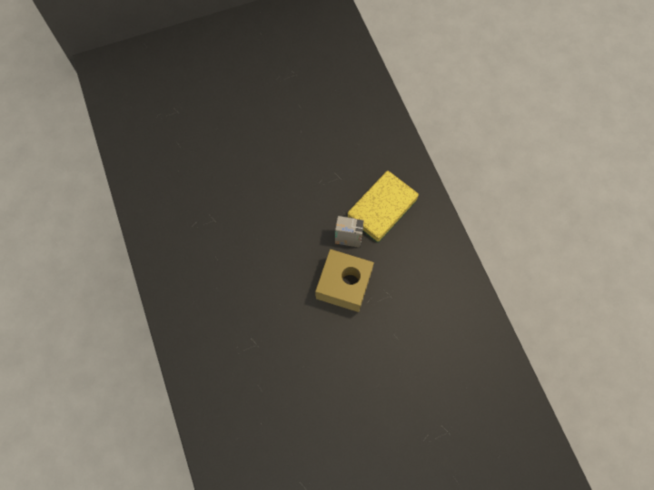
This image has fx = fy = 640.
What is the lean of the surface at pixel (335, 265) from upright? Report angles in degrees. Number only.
90
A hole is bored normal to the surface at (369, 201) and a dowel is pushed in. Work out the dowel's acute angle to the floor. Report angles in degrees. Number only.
90
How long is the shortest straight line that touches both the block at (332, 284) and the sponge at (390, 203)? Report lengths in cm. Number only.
5.3
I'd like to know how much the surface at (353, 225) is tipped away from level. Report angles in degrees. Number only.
0
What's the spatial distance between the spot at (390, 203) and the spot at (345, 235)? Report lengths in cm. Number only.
10.8
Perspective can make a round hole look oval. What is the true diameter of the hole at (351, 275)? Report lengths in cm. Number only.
3.2
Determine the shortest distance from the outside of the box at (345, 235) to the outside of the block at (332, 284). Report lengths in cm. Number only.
2.8
